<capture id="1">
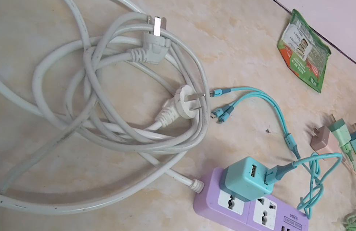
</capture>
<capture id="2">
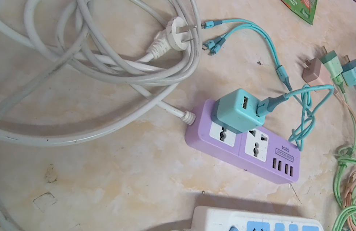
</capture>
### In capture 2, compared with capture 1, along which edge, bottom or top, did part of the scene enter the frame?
Bottom.

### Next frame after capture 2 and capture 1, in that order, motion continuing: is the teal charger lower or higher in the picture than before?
Lower.

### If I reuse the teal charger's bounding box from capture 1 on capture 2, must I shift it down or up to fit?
Up.

